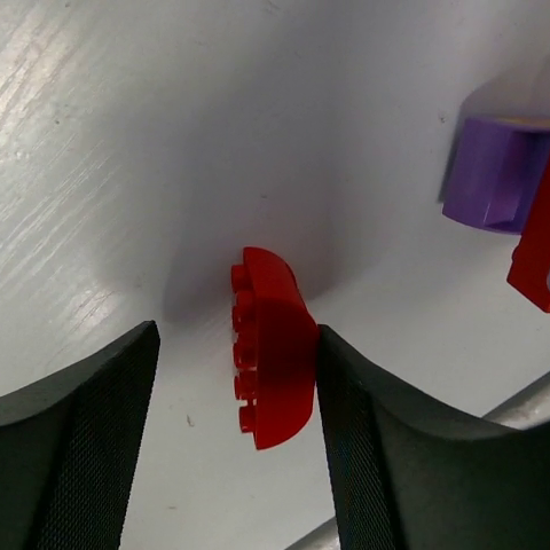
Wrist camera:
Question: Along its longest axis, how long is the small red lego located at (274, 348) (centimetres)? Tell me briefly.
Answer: around 5.9 cm

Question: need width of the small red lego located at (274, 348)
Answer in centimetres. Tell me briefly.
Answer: Maybe 2.3 cm.

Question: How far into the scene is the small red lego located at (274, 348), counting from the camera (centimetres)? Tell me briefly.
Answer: 12.5 cm, roughly.

